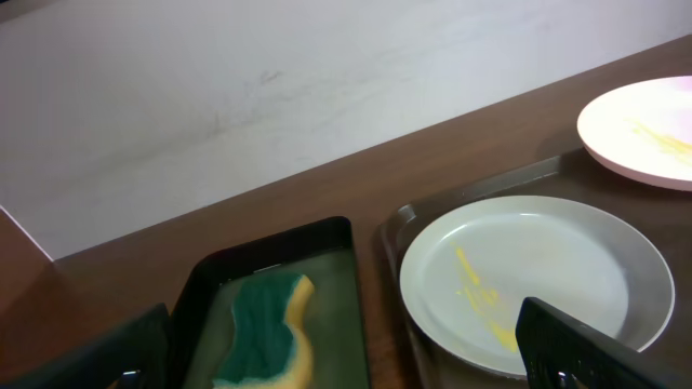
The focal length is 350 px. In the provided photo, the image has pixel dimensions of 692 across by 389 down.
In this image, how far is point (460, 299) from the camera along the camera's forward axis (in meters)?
0.290

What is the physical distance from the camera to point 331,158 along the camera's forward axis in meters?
0.637

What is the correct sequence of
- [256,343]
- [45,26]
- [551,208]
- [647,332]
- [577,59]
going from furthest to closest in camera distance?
[577,59] → [45,26] → [551,208] → [256,343] → [647,332]

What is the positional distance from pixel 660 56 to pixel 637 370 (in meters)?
0.726

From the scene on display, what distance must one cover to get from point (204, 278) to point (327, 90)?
0.349 meters

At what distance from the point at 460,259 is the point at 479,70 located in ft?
1.319

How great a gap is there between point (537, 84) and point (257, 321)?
60.9 centimetres

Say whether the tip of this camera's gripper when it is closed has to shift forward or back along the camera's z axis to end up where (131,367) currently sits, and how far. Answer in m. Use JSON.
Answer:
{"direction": "back", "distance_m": 0.019}

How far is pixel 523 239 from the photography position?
0.323m

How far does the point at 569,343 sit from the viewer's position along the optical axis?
74 millimetres

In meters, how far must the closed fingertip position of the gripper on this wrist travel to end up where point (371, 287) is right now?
0.249

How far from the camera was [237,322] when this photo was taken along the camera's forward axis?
0.306 m

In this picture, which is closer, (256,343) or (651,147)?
(256,343)

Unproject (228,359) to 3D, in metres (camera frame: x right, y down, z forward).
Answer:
(-0.092, 0.128, 0.272)

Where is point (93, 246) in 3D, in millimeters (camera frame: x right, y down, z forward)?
(-479, 97, 656)

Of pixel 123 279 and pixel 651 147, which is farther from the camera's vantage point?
pixel 123 279

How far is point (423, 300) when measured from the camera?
0.299 m

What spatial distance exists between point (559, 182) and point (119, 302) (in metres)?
0.560

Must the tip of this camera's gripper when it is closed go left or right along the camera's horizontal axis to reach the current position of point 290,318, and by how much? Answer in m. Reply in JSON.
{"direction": "left", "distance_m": 0.048}

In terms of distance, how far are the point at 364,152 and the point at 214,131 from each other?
25.7cm

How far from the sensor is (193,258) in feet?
1.632

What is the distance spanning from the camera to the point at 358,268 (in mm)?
342

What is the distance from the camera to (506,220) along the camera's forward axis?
1.144 ft

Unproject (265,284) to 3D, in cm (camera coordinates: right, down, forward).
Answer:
(-7.9, 8.6, 33.8)

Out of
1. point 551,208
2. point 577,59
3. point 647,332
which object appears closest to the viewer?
point 647,332

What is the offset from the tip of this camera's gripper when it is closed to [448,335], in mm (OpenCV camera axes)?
(77, 72, 169)

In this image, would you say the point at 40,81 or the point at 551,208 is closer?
the point at 551,208
